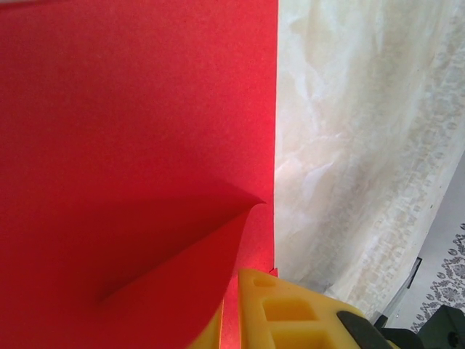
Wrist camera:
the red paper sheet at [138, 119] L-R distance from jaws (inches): left 0.7
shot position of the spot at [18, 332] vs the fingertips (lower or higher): lower
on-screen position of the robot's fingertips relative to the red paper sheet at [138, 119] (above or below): below
